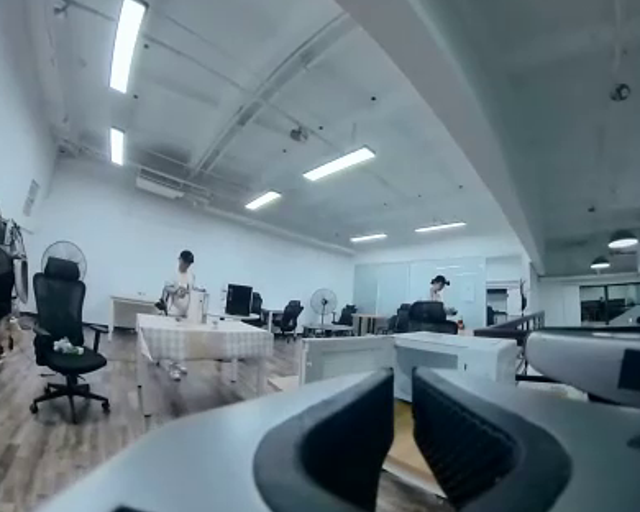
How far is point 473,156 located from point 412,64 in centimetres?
82.1

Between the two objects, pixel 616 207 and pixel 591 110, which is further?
pixel 616 207

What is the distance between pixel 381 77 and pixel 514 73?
1.382 metres

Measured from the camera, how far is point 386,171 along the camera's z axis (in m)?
3.864

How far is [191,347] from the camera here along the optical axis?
2.041m

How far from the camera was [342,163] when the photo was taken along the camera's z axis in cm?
287.1

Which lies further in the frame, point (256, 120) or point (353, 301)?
point (353, 301)

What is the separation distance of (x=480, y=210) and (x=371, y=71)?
140.14 inches

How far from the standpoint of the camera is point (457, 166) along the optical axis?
10.811ft

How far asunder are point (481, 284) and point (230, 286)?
187.96 inches

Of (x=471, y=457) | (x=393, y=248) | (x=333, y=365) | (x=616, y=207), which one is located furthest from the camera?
(x=393, y=248)

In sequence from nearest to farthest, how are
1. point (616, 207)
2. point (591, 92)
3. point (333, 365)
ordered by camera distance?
1. point (333, 365)
2. point (591, 92)
3. point (616, 207)

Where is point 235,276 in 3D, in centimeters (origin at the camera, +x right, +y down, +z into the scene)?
(-167.4, 40.3, 505.2)

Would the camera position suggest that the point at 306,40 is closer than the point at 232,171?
Yes

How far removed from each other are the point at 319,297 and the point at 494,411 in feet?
19.894

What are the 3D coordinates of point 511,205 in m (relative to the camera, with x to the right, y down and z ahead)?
(1.784, -0.485, 1.850)

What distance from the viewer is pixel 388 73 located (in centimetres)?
216.4

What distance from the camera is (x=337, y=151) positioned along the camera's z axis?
356.6 cm

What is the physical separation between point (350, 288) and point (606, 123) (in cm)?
599.5

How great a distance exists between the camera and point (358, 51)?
6.562 ft

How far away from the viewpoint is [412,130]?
9.423 ft

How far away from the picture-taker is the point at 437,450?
0.245ft

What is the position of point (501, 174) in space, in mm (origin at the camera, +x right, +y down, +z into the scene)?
(1309, -619, 1442)
